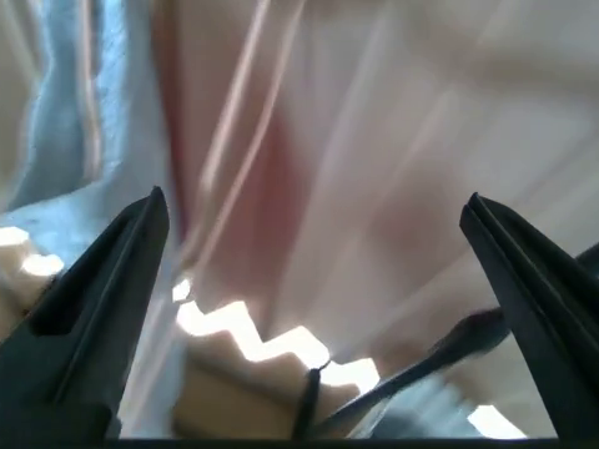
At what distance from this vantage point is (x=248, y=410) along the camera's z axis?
105.0 centimetres

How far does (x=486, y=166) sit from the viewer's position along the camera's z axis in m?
0.550

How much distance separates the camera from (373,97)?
1.693 feet

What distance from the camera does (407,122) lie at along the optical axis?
1.741 ft

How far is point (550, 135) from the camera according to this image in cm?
48.9

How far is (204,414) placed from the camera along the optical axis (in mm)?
1018

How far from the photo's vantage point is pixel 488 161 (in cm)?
54.4
